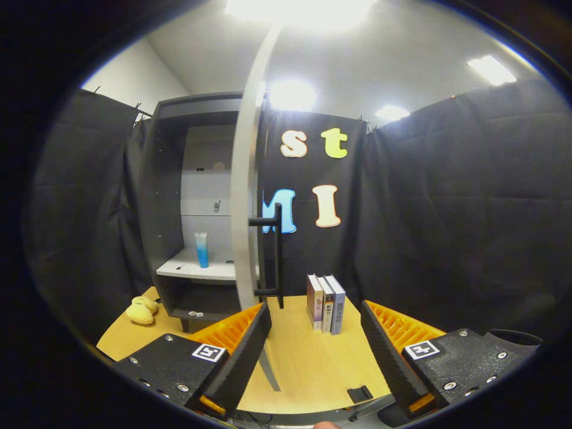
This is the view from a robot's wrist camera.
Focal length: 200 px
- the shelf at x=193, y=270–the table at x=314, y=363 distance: 0.52 m.
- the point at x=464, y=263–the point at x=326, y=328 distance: 0.64 m.
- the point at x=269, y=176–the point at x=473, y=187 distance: 1.02 m.
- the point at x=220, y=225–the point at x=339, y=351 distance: 0.71 m.
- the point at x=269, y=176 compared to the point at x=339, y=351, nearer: The point at x=339, y=351.
